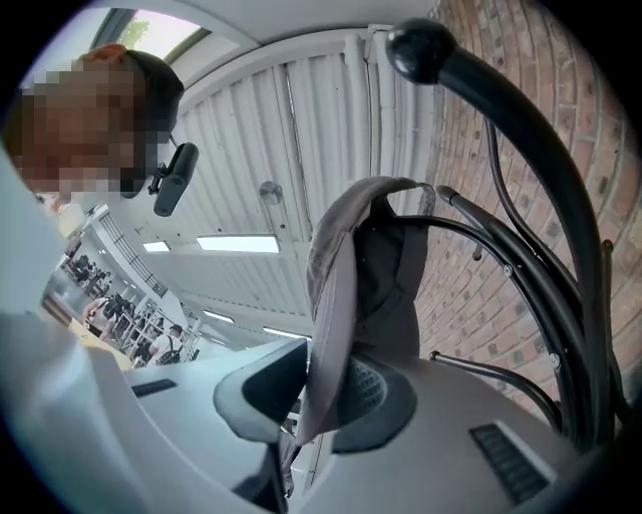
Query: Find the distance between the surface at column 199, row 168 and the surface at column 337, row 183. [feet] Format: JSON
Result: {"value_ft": 5.5}
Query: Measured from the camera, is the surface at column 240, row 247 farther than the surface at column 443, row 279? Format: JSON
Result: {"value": true}
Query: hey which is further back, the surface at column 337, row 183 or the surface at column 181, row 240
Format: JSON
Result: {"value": "surface at column 181, row 240"}
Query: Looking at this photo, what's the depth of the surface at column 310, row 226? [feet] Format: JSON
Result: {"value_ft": 5.7}
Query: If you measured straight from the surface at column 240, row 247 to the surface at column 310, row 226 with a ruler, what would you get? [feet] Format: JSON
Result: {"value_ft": 2.7}
